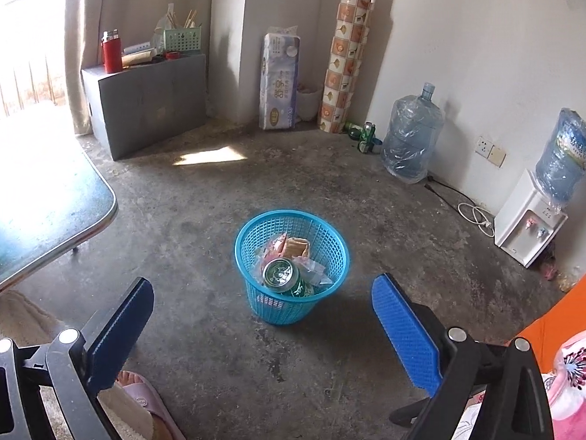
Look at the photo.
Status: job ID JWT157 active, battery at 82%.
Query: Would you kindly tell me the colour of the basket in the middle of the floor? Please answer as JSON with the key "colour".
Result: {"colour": "blue"}
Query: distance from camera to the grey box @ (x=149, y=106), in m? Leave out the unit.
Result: 1.110
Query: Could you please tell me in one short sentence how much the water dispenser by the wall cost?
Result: I'm afraid I can't tell its price from the photo.
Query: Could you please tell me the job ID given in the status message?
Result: JWT157
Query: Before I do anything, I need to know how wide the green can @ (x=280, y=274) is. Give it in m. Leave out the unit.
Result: 0.069
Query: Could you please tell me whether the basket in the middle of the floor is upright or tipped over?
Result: Upright
